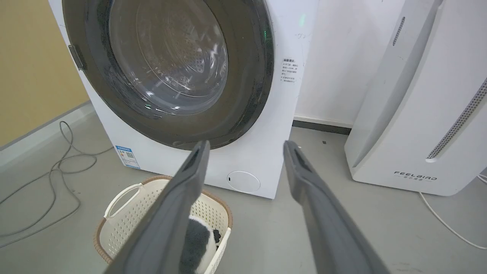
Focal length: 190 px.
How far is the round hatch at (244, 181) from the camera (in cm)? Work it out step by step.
True size ≈ 11.3 cm
Edges: (227, 177), (260, 186)
Apparent size = √((260 - 227)² + (186 - 177)²) = 34 px
Depth = focal length × true size / apparent size = 190 × 11.3 / 34 = 63.1 cm
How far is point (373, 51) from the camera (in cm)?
73.7
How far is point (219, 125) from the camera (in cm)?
45.7
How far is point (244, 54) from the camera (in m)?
0.35
